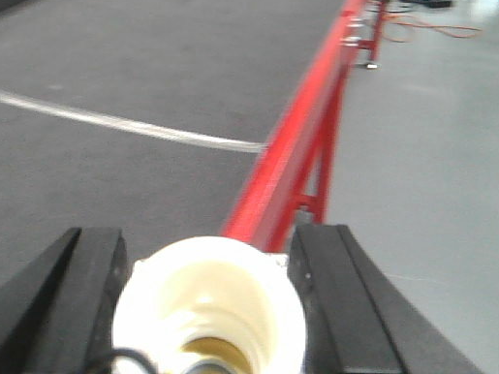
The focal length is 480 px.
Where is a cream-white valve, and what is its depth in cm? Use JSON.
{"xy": [211, 297], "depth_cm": 14.0}
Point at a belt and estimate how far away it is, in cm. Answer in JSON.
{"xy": [96, 54], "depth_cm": 106.3}
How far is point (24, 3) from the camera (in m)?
1.433
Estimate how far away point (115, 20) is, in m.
1.250
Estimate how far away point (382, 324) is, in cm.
8.3
